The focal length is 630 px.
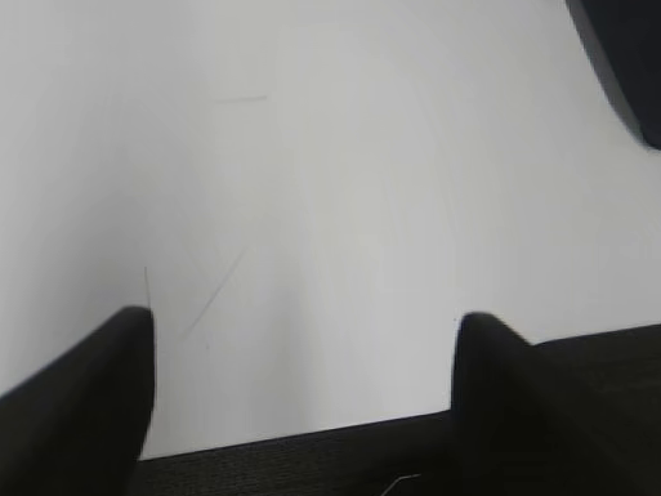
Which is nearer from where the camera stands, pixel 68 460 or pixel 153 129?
pixel 68 460

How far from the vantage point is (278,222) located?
1.127 ft

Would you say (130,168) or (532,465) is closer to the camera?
(532,465)

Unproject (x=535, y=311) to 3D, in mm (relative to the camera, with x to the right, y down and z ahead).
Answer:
(106, 32, 339)

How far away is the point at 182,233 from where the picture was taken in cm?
33.8

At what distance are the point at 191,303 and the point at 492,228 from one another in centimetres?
16.6

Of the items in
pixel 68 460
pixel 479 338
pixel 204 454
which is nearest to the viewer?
pixel 68 460

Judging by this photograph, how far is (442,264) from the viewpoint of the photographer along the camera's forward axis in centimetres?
34.3

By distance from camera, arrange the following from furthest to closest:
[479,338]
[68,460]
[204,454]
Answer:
[204,454], [479,338], [68,460]

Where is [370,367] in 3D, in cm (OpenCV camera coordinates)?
(2.0, 6.0, 32.6)

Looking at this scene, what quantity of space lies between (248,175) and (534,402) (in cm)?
27.5

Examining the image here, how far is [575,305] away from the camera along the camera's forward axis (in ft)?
1.119

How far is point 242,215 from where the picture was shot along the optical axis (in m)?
0.343

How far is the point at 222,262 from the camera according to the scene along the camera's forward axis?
0.336 m

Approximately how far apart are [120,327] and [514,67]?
1.090 feet

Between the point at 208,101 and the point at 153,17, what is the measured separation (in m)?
0.067

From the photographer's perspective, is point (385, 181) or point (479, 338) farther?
point (385, 181)

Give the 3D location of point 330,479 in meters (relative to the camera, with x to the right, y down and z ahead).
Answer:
(-0.001, 0.302, 0.859)

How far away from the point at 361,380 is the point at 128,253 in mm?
138

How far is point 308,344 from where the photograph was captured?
1.073ft

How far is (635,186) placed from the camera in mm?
361

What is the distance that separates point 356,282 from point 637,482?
267 millimetres

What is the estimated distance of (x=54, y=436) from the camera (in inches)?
2.86
